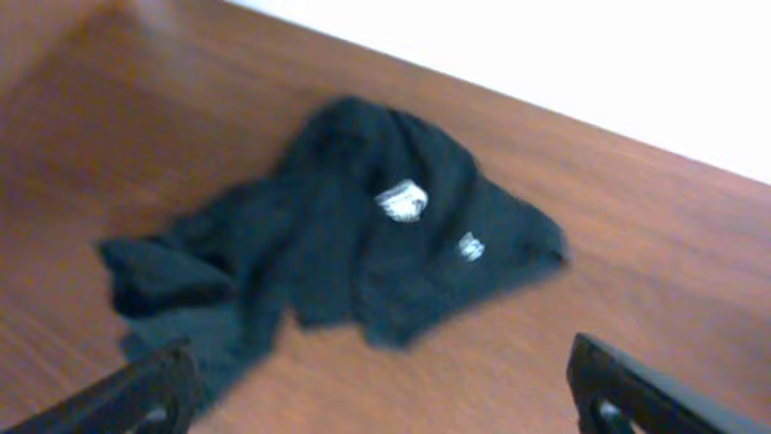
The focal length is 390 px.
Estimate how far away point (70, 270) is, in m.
0.30
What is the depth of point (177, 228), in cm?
32.1
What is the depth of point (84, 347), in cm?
28.1
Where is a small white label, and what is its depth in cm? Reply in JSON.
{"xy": [402, 200], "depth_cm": 32.4}
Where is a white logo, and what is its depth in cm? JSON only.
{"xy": [470, 245], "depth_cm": 31.8}
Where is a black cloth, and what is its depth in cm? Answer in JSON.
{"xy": [374, 239], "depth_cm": 31.9}
